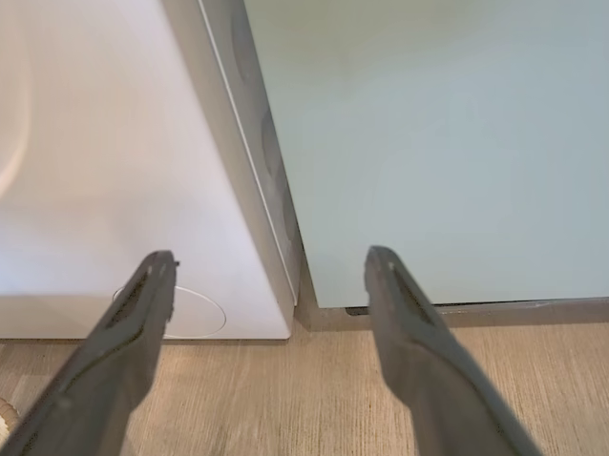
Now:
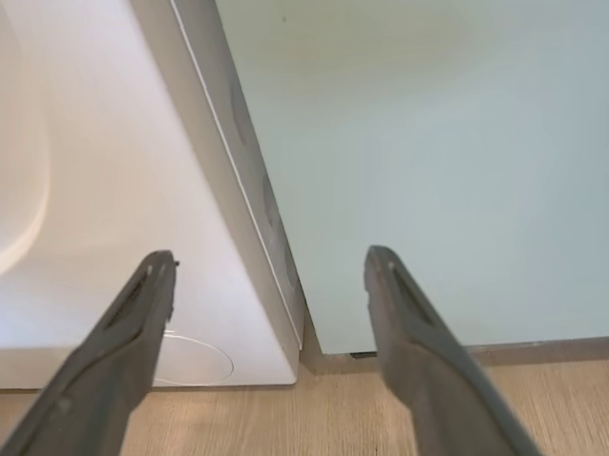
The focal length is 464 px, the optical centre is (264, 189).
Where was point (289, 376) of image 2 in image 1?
[284, 331]
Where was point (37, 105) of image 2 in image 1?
[15, 19]
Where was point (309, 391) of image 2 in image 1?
[303, 347]
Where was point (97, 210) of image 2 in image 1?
[83, 144]
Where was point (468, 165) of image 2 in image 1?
[491, 102]
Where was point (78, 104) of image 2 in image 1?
[60, 17]
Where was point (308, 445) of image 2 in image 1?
[301, 401]
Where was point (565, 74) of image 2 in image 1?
out of view
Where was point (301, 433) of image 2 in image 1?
[293, 388]
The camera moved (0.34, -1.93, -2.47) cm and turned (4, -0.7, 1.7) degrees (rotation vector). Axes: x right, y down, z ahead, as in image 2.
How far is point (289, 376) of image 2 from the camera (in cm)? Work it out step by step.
Match in image 1: (284, 331)
Lens distortion: small
Without the rotation = (284, 331) rotated by (-4, 0.7, -1.7) degrees = (295, 367)
Shift in y = 367 - 376 = -9 px, too small to triangulate
Depth ~ 48.3 cm
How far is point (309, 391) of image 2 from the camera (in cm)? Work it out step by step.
Match in image 1: (303, 347)
Lens distortion: small
Without the rotation = (303, 347) rotated by (-4, 0.7, -1.7) degrees = (315, 383)
Shift in y = 383 - 391 = -8 px, too small to triangulate
Depth ~ 51.3 cm
